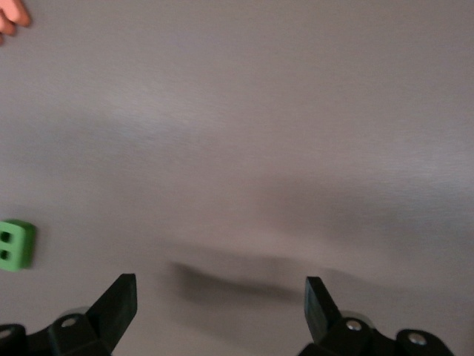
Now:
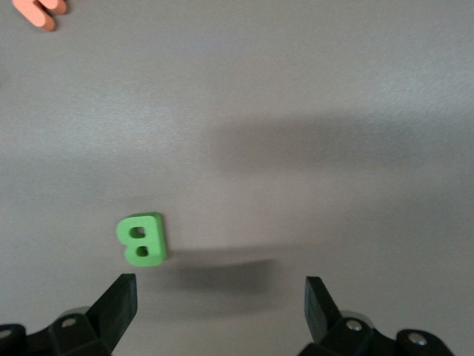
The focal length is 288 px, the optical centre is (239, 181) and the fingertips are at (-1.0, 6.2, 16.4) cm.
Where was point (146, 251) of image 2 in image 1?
[6, 255]
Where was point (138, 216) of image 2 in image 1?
[12, 223]
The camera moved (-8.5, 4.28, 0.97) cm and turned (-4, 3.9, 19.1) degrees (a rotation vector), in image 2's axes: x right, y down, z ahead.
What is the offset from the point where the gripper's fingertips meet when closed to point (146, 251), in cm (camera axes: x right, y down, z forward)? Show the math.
Same point in image 1: (6, 255)
Lens distortion: small
Without the rotation = (6, 255) rotated by (4, -3.9, -19.1) degrees = (14, 315)
Disparity in x = 14 - 146 = -132 px
Pixels from centre = 14 - 239 = -225 px
Depth = (focal length * move right - pixels from centre * move ahead) / disparity = (288 * (-8.5) - (-225) * 0.97) / (-132) = (-2448 - (-218.25)) / (-132) = -2229.75 / (-132) = 16.9 cm
Right of the camera = (x - centre x) * depth / focal length = (146 - 239) * 16.9 / 288 = -5.5 cm
Down from the camera = (y - centre y) * depth / focal length = (251 - 181) * 16.9 / 288 = 4.1 cm
From the fingertips = (right, down, depth) - fingertips = (-5.5, 4.1, 16.9) - (-1.0, 6.2, 16.4) = (-4.5, -2.1, 0.5) cm
Between the fingers? no
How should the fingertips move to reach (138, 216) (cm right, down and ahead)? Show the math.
Same point in image 1: (12, 223)
Lens distortion: small
Without the rotation = (12, 223) rotated by (4, -3.9, -19.1) degrees = (8, 283)
Disparity in x = 8 - 138 = -130 px
Pixels from centre = 8 - 239 = -231 px
Depth = (focal length * move right - pixels from centre * move ahead) / disparity = (288 * (-8.5) - (-231) * 0.97) / (-130) = (-2448 - (-224.07)) / (-130) = -2223.93 / (-130) = 17.1 cm
Right of the camera = (x - centre x) * depth / focal length = (138 - 239) * 17.1 / 288 = -6.0 cm
Down from the camera = (y - centre y) * depth / focal length = (216 - 181) * 17.1 / 288 = 2.1 cm
From the fingertips = (right, down, depth) - fingertips = (-6.0, 2.1, 17.1) - (-1.0, 6.2, 16.4) = (-5.0, -4.1, 0.7) cm
Between the fingers? no
